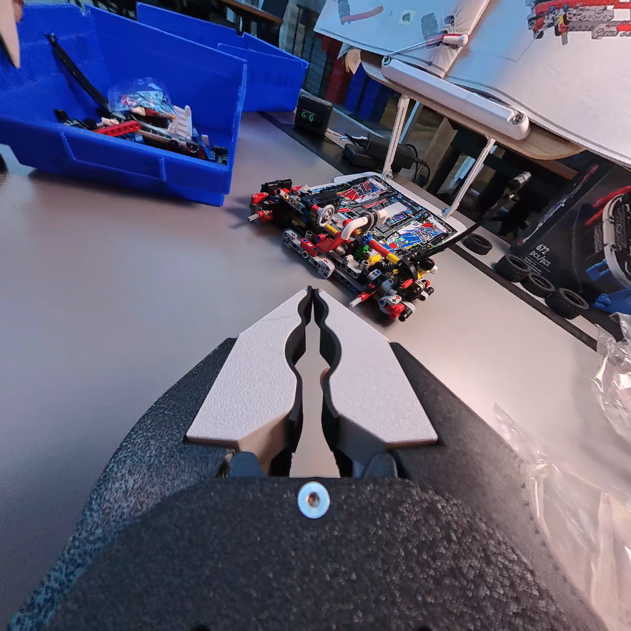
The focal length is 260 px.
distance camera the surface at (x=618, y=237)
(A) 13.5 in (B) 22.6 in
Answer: (A)
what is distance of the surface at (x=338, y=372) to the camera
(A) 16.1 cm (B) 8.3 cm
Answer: (B)
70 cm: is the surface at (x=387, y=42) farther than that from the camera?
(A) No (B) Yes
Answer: (A)
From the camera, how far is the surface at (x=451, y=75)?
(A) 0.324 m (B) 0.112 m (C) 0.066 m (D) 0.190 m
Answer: (A)
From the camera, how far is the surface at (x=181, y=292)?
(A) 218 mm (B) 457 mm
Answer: (A)
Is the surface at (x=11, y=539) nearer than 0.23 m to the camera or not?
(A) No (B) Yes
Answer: (B)
